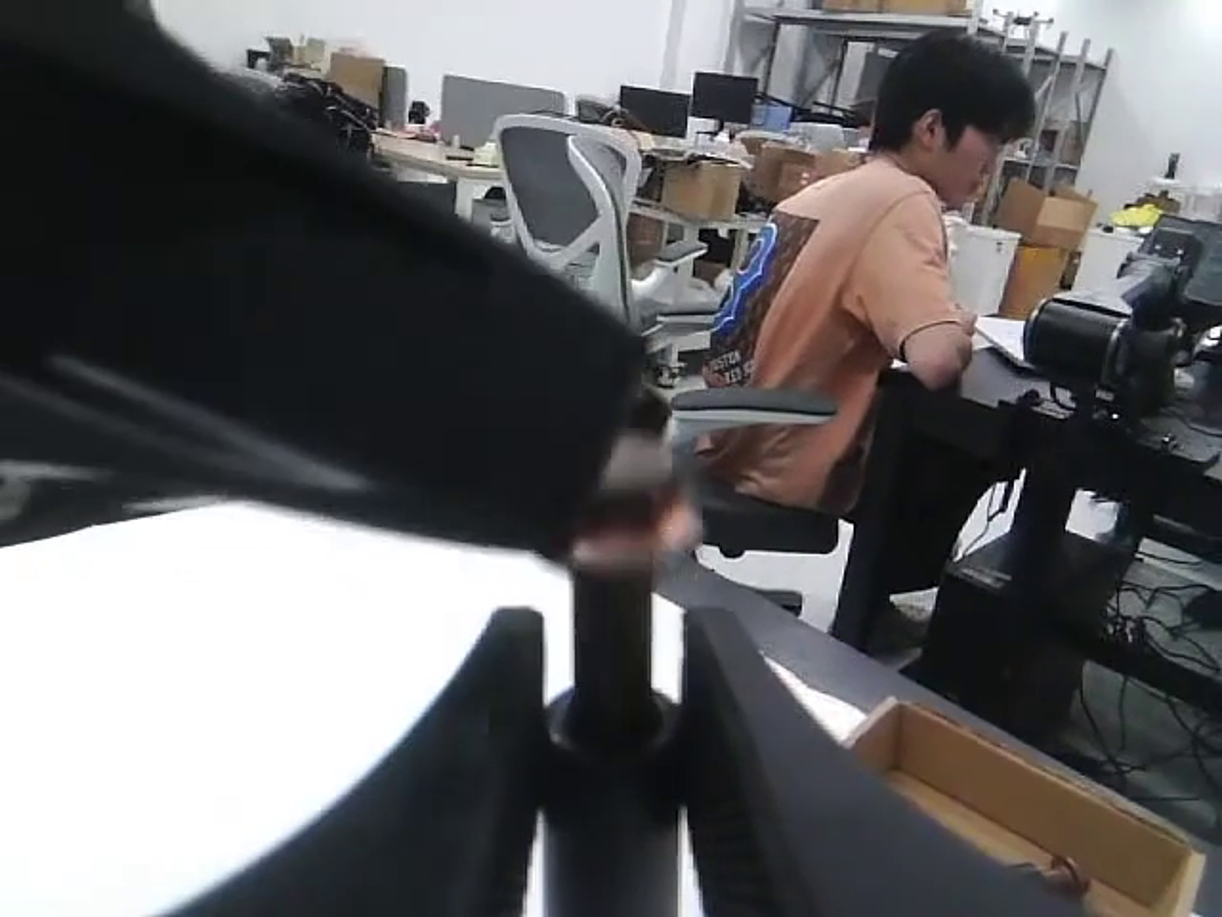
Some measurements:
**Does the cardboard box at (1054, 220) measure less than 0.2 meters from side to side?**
Nope

